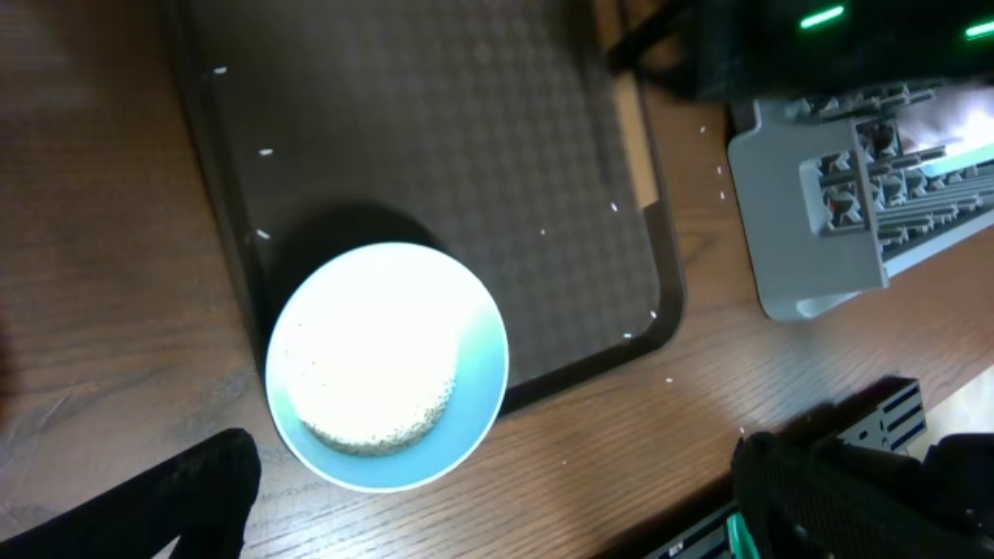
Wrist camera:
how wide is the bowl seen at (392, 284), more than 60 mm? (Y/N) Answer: Y
